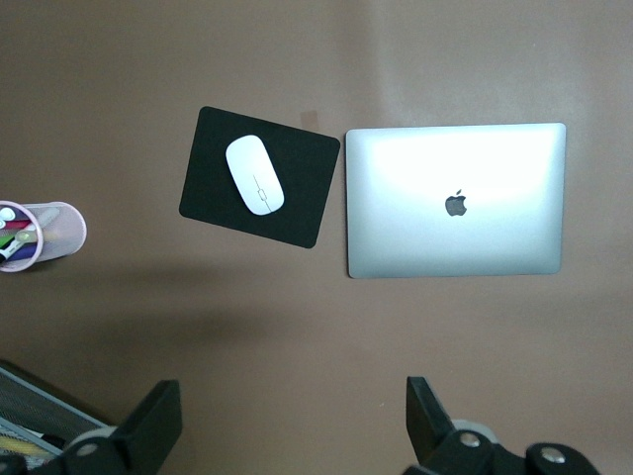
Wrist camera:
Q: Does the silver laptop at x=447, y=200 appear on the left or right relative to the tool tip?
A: To bring the tool in line with the silver laptop at x=447, y=200, nudge it right.
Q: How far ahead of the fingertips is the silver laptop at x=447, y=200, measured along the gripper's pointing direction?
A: Along where the gripper points, the separation between its tips and the silver laptop at x=447, y=200 is 38.0 cm.
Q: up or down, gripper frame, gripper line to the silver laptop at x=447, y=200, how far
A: The end-effector-frame vertical offset from the gripper line to the silver laptop at x=447, y=200 comes out to 8.7 cm up.
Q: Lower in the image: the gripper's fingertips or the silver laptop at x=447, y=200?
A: In the image, the gripper's fingertips appear lower than the silver laptop at x=447, y=200.
